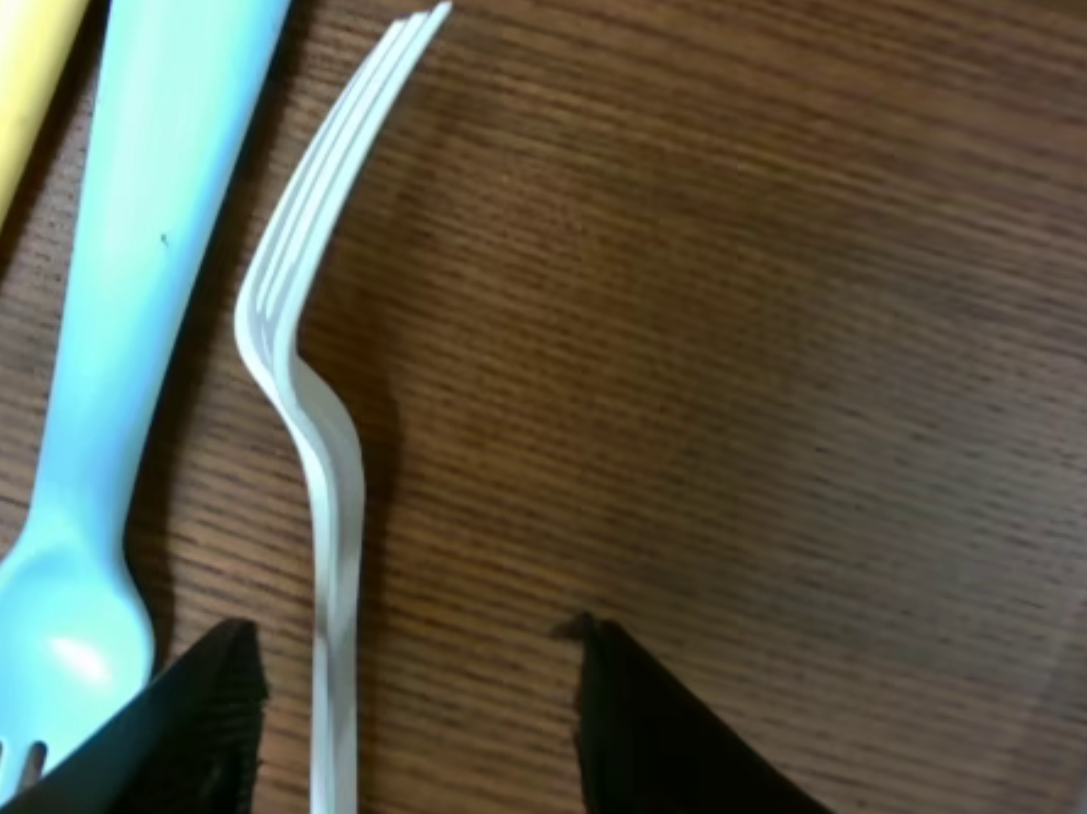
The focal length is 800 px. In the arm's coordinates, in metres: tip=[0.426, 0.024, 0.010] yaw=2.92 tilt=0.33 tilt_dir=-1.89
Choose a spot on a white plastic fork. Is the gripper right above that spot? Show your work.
White plastic fork: pixel (282, 275)
Spot straight below the gripper: (415, 587)
Error right in the image ≈ -0.017 m
Error up in the image ≈ 0.045 m
Image right, in the arm's axes = (cos(yaw), sin(yaw)) = (cos(2.92), sin(2.92)) = (-0.976, 0.220)
Image up, in the arm's axes = (-sin(yaw), cos(yaw)) = (-0.220, -0.976)
Move = error right · image right + error up · image up = -0.017 · (-0.976, 0.220) + 0.045 · (-0.220, -0.976) = (0.007, -0.048) m
Goal = tip + move = (0.426, 0.024) + (0.007, -0.048) = (0.433, -0.024) m
Length of the move = √(0.007² + (-0.048)²) = 0.049 m
Lined up (within 0.02 m)? 0.049 ≥ 0.02, so no
